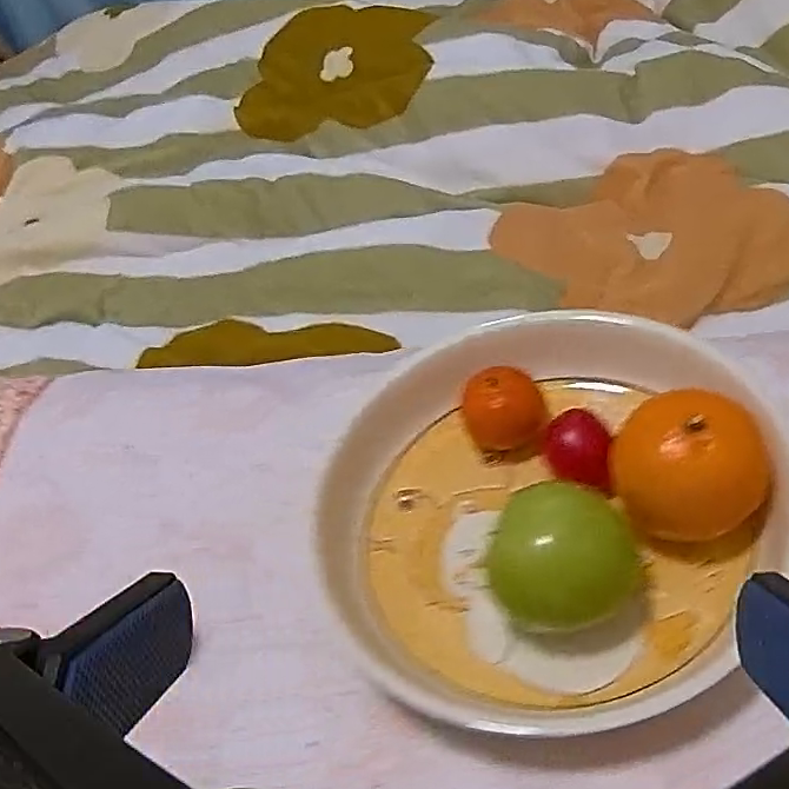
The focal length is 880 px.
- To reach the orange @ (689, 461), which way would the bowl @ (564, 344) need to slide across the image, right or left?
- right
- Looking at the picture, would you say the apple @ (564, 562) is left or right of the orange @ (689, 461)?
- left
- width of the apple less than 5 in?
- yes
- In the image, should the apple move up or down to reach the bowl @ (564, 344)?
- up
